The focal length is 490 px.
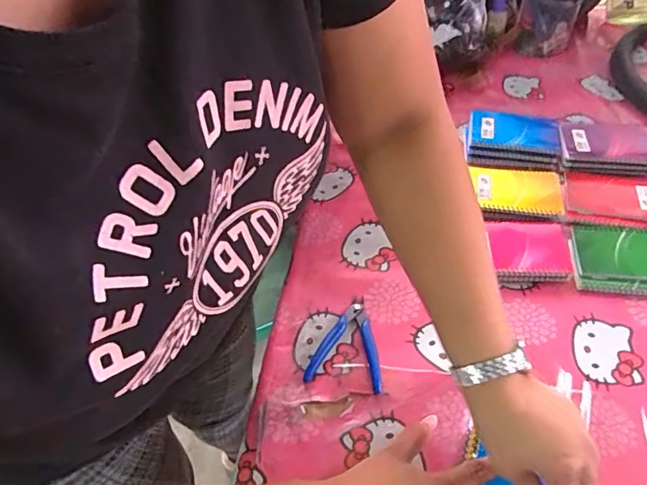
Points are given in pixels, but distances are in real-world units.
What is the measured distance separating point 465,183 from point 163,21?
9.84 inches

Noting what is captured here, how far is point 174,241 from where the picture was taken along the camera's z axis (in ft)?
0.780

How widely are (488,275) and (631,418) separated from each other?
27.3 centimetres

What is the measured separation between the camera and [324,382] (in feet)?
1.771

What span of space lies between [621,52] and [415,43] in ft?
2.456

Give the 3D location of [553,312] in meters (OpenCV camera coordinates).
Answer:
(0.274, 0.084, 0.571)

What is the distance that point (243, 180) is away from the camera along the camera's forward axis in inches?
10.75

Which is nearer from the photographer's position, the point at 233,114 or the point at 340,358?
the point at 233,114

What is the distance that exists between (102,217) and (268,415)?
1.172 feet

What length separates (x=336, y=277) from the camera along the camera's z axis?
0.624 metres

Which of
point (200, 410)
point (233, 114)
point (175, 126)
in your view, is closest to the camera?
point (175, 126)

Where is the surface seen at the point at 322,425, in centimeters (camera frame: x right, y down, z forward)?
(-0.1, 18.9, 51.0)

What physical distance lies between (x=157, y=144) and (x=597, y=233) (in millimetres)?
599

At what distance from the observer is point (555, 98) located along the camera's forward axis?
83.2 cm

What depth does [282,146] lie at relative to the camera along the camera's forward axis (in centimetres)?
28.4

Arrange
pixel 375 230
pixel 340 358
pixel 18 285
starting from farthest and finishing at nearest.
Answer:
1. pixel 375 230
2. pixel 340 358
3. pixel 18 285

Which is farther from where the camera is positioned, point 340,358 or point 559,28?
point 559,28

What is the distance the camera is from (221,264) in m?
0.284

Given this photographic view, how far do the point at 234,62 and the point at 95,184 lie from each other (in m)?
0.086

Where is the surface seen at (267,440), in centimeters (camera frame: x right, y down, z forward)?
(-5.6, 20.0, 50.0)

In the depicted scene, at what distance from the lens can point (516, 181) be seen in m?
0.697

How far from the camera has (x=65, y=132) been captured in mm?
181

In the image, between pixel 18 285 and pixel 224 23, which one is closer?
pixel 18 285
